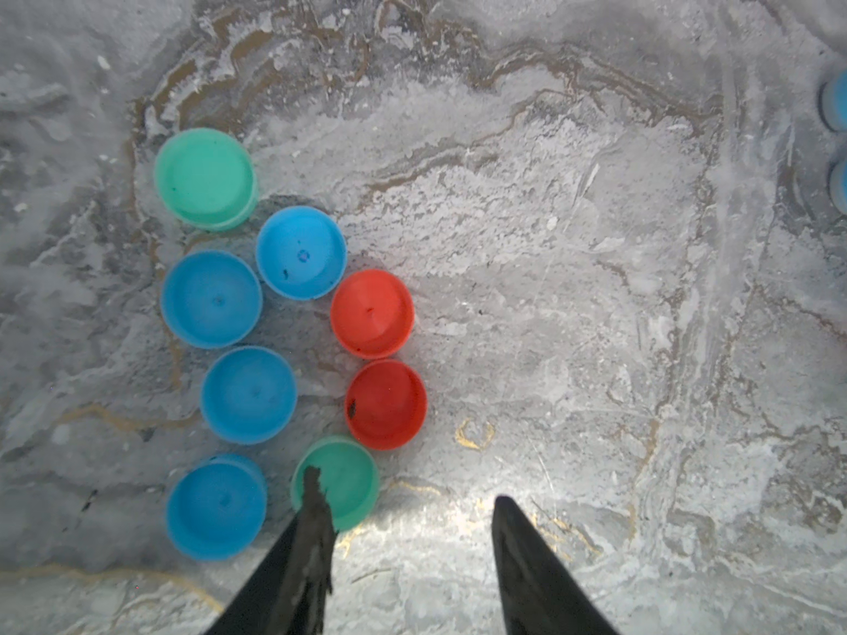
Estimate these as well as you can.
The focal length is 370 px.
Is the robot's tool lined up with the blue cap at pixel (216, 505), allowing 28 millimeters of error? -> no
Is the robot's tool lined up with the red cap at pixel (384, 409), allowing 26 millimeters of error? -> yes
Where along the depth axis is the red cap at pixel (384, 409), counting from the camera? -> 120 millimeters
